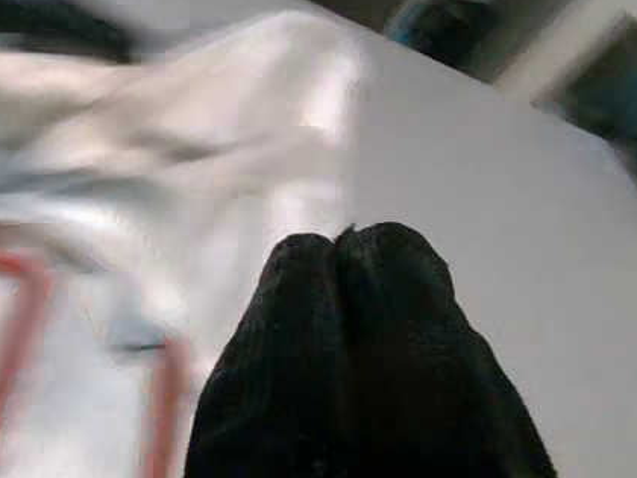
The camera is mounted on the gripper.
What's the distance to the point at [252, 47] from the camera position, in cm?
35.2 cm
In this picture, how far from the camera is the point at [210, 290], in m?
0.246 m
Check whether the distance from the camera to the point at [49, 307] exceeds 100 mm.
yes
